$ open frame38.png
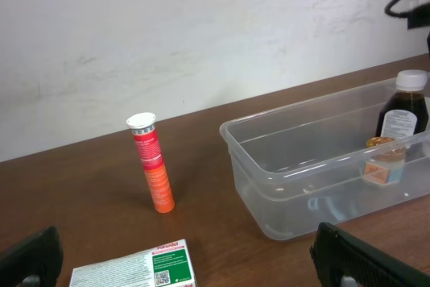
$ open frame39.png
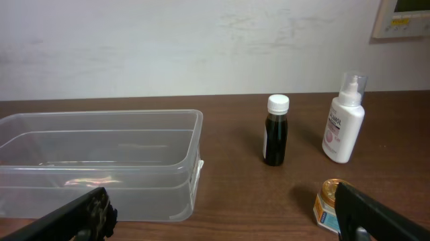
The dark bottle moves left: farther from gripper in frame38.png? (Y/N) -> N.
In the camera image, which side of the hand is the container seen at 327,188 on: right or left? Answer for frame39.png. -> Right.
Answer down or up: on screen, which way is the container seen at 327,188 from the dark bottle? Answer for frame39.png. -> Down.
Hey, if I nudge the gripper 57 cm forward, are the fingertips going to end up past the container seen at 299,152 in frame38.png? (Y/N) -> Y.
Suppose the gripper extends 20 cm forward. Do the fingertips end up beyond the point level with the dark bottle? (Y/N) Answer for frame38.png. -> N.
